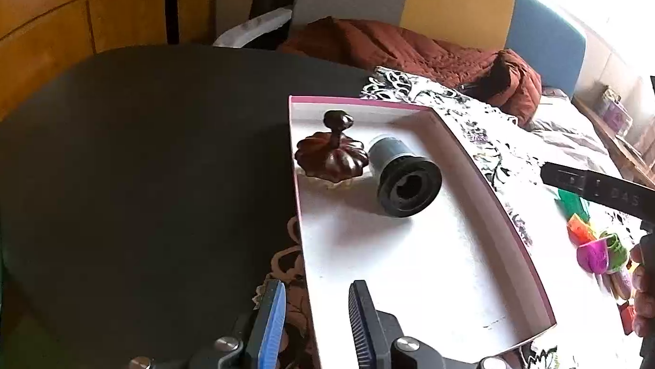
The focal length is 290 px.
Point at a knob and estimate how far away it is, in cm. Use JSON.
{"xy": [330, 158], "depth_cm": 23.4}
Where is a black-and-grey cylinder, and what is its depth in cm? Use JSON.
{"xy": [401, 175], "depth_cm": 22.0}
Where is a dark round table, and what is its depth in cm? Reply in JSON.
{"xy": [143, 172], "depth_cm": 25.0}
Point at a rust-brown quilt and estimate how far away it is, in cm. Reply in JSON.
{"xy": [418, 53], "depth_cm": 68.1}
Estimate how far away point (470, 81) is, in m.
0.610
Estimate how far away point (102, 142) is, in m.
0.275
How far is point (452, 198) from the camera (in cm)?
27.1
